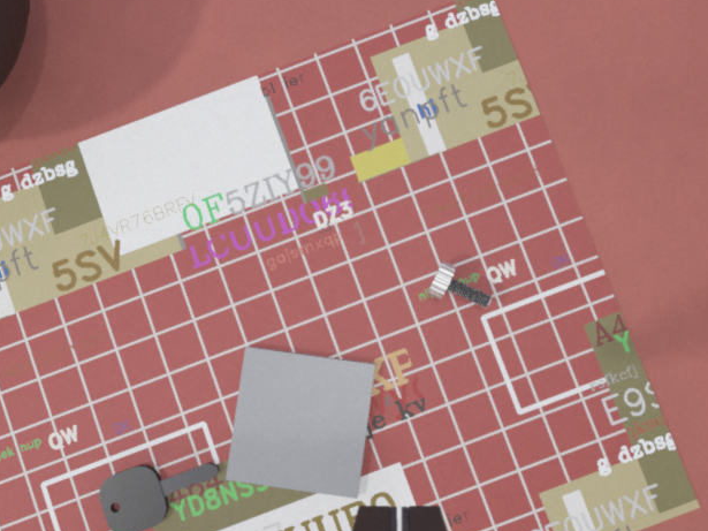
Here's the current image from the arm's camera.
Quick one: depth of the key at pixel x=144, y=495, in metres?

approx. 0.229 metres

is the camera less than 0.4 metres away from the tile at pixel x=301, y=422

yes

